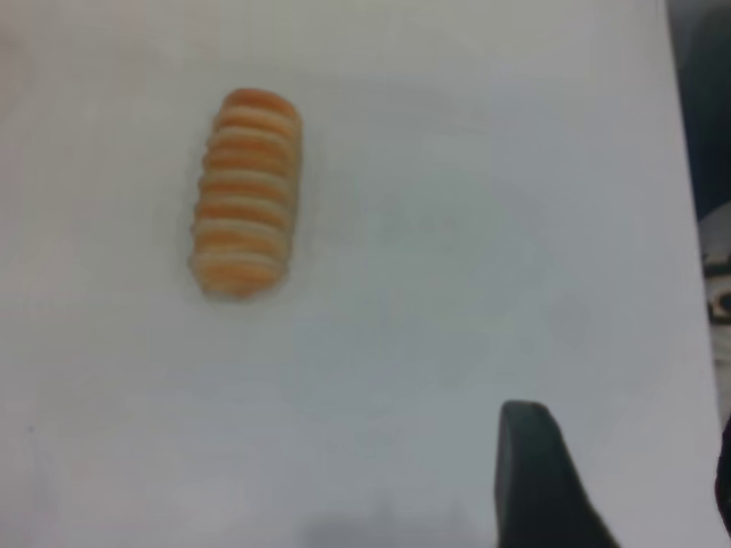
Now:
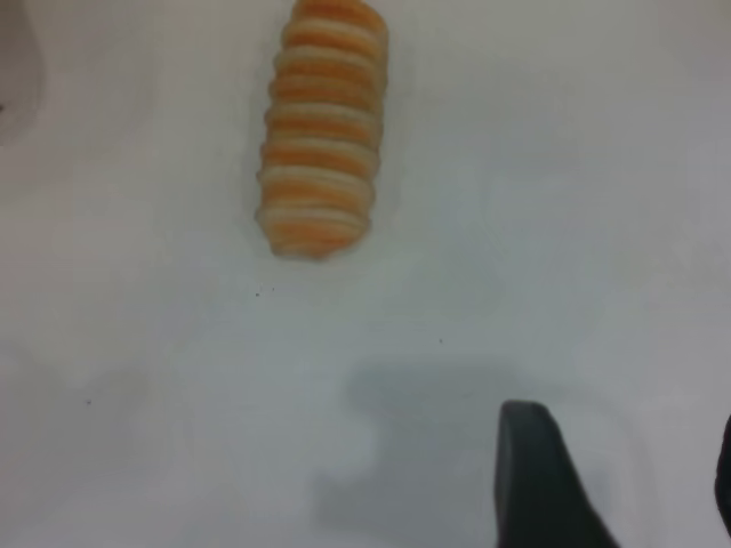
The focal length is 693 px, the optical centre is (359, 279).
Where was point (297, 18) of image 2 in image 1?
[225, 108]
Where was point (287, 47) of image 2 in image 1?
[217, 130]
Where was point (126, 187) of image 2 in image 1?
[75, 243]
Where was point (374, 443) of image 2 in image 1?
[292, 460]
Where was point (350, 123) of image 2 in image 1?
[269, 186]
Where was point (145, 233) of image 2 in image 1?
[91, 281]
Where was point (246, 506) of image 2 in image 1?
[175, 520]
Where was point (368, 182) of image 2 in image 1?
[285, 234]
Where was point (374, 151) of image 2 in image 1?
[290, 209]
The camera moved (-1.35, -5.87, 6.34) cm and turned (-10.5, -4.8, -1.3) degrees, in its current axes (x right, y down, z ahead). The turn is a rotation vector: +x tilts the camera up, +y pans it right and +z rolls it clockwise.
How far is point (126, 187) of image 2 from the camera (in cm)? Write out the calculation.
Match in image 1: (75, 243)
Lens distortion: small
Without the rotation = (75, 243) rotated by (10.5, 4.8, 1.3) degrees = (136, 110)
Shift in y = 110 - 187 = -77 px
Pixels from centre = 110 - 279 = -169 px
Depth = (focal length * move down - pixels from centre * move ahead) / shift = (693 * (-5.87) - (-169) * 6.34) / (-77) = (-4067.91 - (-1071.46)) / (-77) = -2996.45 / (-77) = 38.9 cm
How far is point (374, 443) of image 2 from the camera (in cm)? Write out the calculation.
Match in image 1: (292, 460)
Lens distortion: small
Without the rotation = (292, 460) rotated by (10.5, 4.8, 1.3) degrees = (349, 328)
Shift in y = 328 - 443 = -115 px
Pixels from centre = 328 - 279 = 49 px
Depth = (focal length * move down - pixels from centre * move ahead) / shift = (693 * (-5.87) - 49 * 6.34) / (-115) = (-4067.91 - 310.66) / (-115) = -4378.57 / (-115) = 38.1 cm
